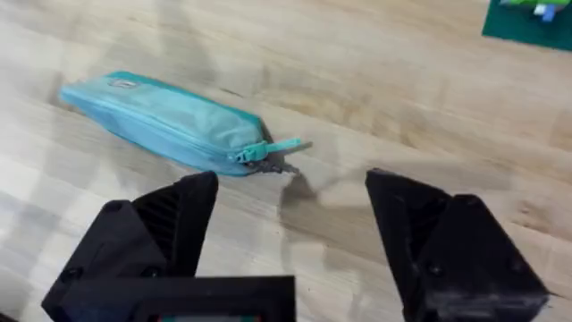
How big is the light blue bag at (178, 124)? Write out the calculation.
True size ≈ 22.5 cm
Edge pixels: (67, 85), (266, 156)
Apparent size = √((266 − 67)² + (156 − 85)²) = 211 px
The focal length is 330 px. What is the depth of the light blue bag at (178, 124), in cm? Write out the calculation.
Distance from the camera = focal length × true size ÷ apparent size = 330 × 22.5 ÷ 211 = 35.2 cm
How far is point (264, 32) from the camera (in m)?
0.41
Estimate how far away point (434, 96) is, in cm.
37.1
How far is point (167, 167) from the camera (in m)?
0.42
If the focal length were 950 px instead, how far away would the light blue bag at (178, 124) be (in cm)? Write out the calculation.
Distance from the camera = focal length × true size ÷ apparent size = 950 × 22.5 ÷ 211 = 101.3 cm
